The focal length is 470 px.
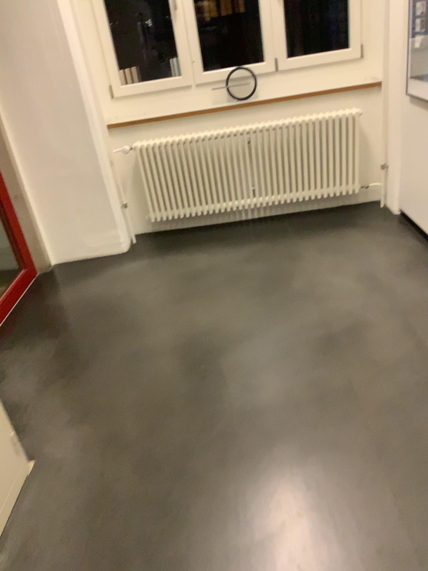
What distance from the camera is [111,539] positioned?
149 cm

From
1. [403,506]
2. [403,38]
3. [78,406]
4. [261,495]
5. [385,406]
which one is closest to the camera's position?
[403,506]

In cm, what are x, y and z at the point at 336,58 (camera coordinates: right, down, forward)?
(91, -162, 345)

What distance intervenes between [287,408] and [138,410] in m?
0.63

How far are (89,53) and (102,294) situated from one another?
5.49 feet

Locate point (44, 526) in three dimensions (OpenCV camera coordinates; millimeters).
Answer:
(-563, 825, 1574)

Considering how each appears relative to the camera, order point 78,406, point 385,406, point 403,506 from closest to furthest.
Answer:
point 403,506
point 385,406
point 78,406

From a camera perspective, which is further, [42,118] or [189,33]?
[189,33]

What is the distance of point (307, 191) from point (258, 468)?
2.41 meters

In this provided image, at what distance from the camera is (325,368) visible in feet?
6.82

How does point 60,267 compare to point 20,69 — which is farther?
point 60,267

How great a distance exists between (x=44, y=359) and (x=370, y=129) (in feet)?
9.06

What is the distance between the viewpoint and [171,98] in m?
3.52

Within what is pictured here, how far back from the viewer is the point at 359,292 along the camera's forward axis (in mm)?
2584

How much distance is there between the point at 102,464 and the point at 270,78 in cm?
285

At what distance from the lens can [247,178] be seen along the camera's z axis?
11.7 feet

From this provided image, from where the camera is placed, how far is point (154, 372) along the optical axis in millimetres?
2230

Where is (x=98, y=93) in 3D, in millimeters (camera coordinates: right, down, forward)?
(-833, -1345, 3416)

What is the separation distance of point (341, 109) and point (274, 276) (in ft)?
4.93

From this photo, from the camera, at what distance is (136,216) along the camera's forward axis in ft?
12.1

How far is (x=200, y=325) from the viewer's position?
2.53 metres

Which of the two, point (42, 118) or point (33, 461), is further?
point (42, 118)

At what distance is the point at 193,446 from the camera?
5.86ft
